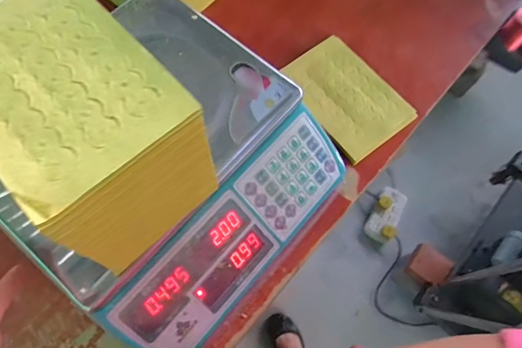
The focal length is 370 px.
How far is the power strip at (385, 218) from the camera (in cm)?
138.0
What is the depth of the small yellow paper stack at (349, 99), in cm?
50.2
